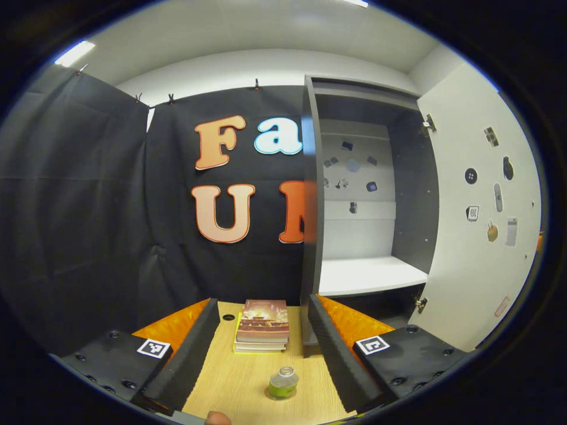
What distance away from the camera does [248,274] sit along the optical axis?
0.876 metres

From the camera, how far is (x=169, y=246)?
881 mm

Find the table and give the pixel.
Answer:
(238, 384)

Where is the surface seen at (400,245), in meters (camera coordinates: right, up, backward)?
(0.459, -0.140, -0.624)

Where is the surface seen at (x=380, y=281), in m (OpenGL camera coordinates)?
(0.272, -0.210, -0.439)

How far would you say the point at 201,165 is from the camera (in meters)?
0.878

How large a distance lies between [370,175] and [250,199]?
0.542m

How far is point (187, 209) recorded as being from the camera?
0.896 meters

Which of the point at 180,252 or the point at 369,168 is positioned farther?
the point at 180,252

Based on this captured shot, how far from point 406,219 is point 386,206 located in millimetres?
112

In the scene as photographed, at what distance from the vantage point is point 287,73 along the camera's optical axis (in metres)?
0.909

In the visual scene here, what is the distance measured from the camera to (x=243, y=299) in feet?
2.922

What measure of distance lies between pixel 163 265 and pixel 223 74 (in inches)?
57.05

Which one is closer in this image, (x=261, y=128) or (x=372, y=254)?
(x=372, y=254)

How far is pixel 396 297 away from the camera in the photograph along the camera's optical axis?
22.05 inches

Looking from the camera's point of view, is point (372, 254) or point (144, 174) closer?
point (372, 254)

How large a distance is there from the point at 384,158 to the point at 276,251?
66.8cm

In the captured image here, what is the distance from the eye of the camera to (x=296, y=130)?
2.813 ft

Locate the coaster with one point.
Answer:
(267, 393)
